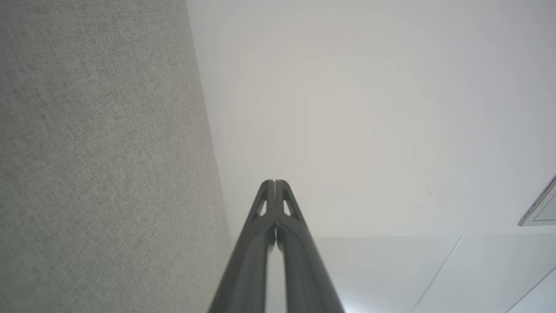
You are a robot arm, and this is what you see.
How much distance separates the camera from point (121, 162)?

roughly 184 mm

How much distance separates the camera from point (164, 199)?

roughly 248 mm

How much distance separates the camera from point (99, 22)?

roughly 157 mm

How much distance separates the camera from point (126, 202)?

roughly 190 mm

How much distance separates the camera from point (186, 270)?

roughly 306 mm

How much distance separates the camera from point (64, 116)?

roughly 135 mm

